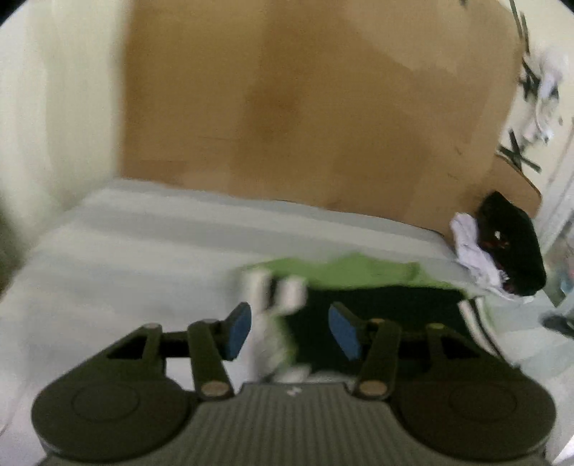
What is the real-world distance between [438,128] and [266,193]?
1.179ft

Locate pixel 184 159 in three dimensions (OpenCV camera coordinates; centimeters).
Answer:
(-19.2, -14.5, 43.2)

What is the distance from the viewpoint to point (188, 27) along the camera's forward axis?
0.28 metres

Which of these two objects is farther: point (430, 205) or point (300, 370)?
point (430, 205)

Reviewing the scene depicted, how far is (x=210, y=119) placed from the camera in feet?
1.29

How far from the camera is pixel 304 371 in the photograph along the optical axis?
232mm

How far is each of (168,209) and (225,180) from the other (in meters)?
0.13

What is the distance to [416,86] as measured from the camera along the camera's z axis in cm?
36.8

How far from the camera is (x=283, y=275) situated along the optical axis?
12.85 inches

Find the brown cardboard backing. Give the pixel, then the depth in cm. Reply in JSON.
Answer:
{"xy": [305, 107], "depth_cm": 39.5}

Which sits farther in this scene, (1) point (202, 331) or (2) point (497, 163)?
(2) point (497, 163)

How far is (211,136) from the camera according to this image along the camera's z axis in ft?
1.35

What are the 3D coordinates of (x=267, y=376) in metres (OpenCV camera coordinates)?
(-0.023, 0.126, 0.222)

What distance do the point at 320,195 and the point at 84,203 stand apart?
43.5 centimetres

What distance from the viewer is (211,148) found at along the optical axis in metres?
0.42

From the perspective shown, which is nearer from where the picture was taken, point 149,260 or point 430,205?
point 149,260

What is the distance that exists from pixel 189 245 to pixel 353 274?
0.23 meters

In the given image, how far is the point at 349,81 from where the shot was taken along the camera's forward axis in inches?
14.42
